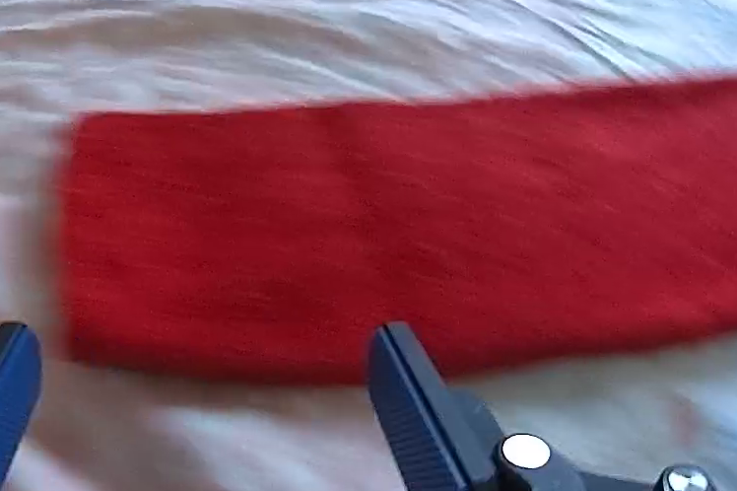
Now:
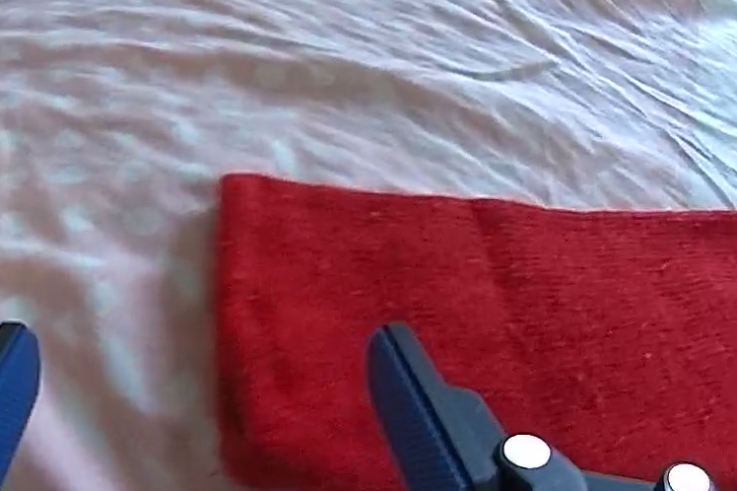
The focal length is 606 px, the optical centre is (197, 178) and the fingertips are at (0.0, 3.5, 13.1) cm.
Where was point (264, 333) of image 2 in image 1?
[98, 236]
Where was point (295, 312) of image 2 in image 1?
[128, 217]
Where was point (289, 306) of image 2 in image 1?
[122, 212]
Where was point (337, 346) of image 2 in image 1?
[169, 241]
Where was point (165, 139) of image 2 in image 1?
[33, 100]
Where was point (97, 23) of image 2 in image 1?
out of view
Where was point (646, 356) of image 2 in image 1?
[513, 222]
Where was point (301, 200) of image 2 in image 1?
[141, 127]
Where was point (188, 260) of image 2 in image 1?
[45, 191]
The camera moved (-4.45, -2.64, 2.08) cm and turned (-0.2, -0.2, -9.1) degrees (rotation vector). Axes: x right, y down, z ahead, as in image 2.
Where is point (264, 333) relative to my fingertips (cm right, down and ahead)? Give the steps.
In image 1: (98, 236)
Lens distortion: small
With the camera's turn undone = (98, 236) rotated by (0.2, 0.2, 9.1) degrees = (92, 218)
Disparity in x = 92 - 264 = -172 px
Pixels from centre = 92 - 197 = -105 px
Depth = (focal length * move right - pixels from centre * move ahead) / disparity = (606 * (-4.45) - (-105) * 2.08) / (-172) = (-2696.7 - (-218.4)) / (-172) = -2478.3 / (-172) = 14.4 cm
Right of the camera = (x - centre x) * depth / focal length = (264 - 197) * 14.4 / 606 = 1.6 cm
Down from the camera = (y - centre y) * depth / focal length = (333 - 178) * 14.4 / 606 = 3.7 cm
Offset = (right, down, depth) - fingertips = (1.6, 3.7, 14.4) - (0.0, 3.5, 13.1) = (1.6, 0.2, 1.3) cm
Is that point where the fingertips would close? maybe
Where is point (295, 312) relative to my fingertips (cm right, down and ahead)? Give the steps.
In image 1: (128, 217)
Lens distortion: small
With the camera's turn undone = (128, 217) rotated by (0.2, 0.2, 9.1) degrees = (125, 204)
Disparity in x = 125 - 295 = -170 px
Pixels from centre = 125 - 197 = -72 px
Depth = (focal length * move right - pixels from centre * move ahead) / disparity = (606 * (-4.45) - (-72) * 2.08) / (-170) = (-2696.7 - (-149.76)) / (-170) = -2546.94 / (-170) = 15.0 cm
Right of the camera = (x - centre x) * depth / focal length = (295 - 197) * 15.0 / 606 = 2.4 cm
Down from the camera = (y - centre y) * depth / focal length = (312 - 178) * 15.0 / 606 = 3.3 cm
Offset = (right, down, depth) - fingertips = (2.4, 3.3, 15.0) - (0.0, 3.5, 13.1) = (2.4, -0.2, 1.9) cm
Is that point where the fingertips would close? no
